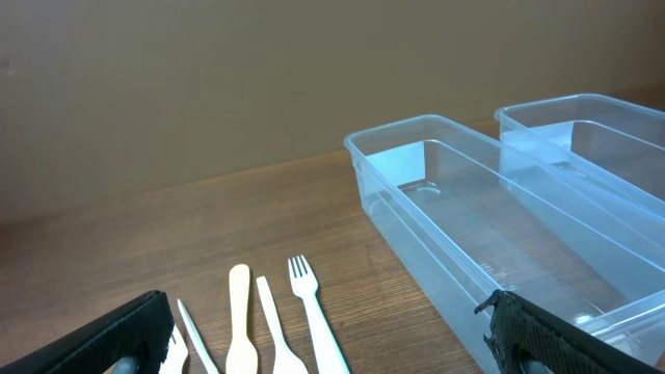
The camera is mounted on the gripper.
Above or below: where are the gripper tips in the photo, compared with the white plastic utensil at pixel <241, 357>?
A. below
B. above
B
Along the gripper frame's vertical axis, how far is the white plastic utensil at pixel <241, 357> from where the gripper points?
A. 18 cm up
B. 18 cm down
B
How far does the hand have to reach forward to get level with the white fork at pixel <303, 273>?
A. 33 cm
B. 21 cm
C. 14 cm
B
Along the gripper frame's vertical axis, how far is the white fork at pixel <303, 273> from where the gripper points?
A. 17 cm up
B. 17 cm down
B
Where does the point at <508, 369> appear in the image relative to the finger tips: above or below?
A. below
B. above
A
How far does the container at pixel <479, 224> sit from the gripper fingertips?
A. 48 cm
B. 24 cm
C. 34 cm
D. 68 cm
C
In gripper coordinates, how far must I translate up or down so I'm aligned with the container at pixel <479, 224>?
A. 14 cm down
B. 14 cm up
A
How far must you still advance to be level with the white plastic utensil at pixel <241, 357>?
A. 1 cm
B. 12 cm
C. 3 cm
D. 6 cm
B
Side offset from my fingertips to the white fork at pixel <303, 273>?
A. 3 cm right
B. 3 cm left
B
